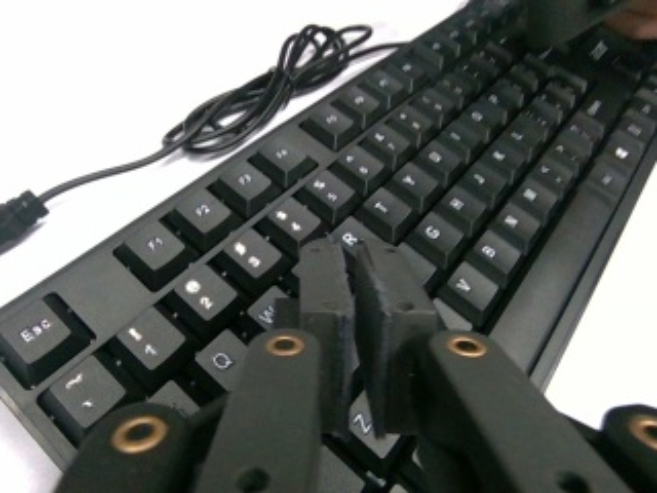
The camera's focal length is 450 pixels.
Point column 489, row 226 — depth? 16.3 cm
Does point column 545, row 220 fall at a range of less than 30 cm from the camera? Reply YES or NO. YES
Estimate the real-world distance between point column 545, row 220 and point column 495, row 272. 3.8 cm
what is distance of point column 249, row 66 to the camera 22.4 cm
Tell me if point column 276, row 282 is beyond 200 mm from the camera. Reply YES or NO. NO
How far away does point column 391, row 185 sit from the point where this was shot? 16.7 cm
